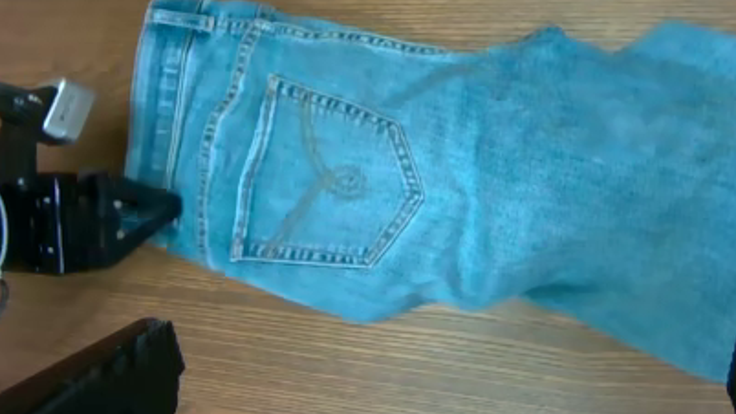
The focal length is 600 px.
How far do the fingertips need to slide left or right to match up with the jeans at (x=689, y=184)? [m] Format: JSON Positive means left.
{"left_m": -0.160}

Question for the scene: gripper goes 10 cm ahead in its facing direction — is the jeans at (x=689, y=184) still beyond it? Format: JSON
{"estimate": true}

